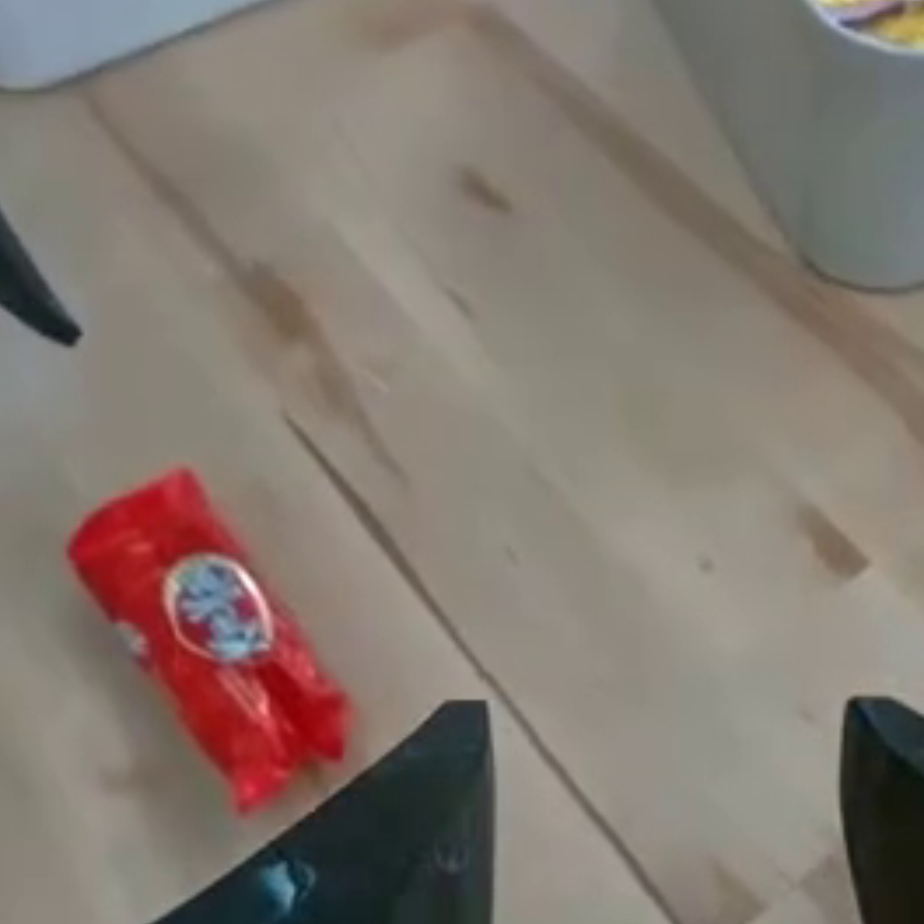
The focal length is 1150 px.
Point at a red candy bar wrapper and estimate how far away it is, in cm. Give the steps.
Pixel: (155, 554)
Edge pixels: (156, 676), (271, 597)
Apparent span = √((271 − 156)² + (676 − 597)²) = 140 px
Actual span ≈ 3.0 cm
Distance from the camera = focal length × actual span / apparent span = 1150 × 3.0 / 140 = 24.6 cm
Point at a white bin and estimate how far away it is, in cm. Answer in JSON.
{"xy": [911, 183], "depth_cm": 25.8}
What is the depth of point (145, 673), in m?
0.262
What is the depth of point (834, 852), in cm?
23.4
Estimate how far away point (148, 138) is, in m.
0.342
